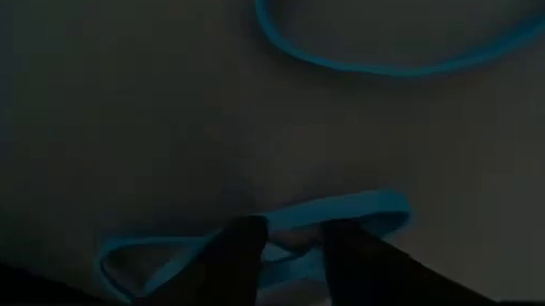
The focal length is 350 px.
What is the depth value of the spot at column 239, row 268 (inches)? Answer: Maybe 2.6 inches.
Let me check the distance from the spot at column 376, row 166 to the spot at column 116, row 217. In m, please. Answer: About 0.076 meters, straight-line.
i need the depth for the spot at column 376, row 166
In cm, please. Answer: Roughly 10.0 centimeters from the viewpoint.
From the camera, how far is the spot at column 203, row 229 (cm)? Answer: Looks like 10.4 centimeters.
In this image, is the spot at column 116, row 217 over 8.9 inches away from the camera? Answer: no
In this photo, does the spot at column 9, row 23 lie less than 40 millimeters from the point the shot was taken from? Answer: no
